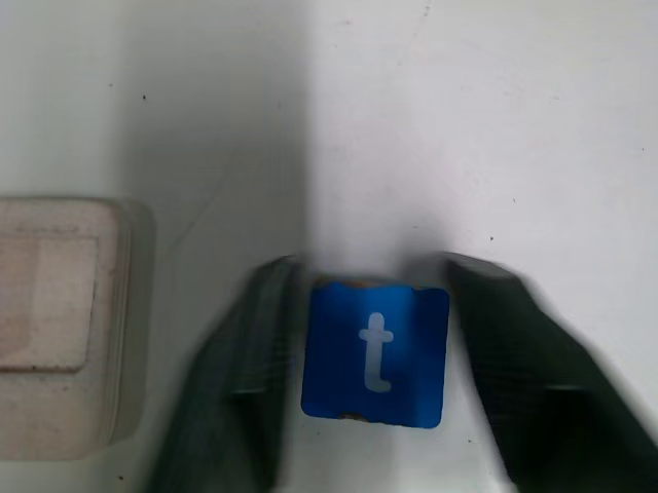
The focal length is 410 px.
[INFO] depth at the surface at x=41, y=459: 9.8 centimetres
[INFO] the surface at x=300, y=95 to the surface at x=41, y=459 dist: 11.7 centimetres
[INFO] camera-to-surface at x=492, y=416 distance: 7.9 centimetres
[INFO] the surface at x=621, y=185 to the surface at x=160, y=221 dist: 13.2 centimetres
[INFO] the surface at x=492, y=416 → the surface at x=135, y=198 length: 10.3 centimetres
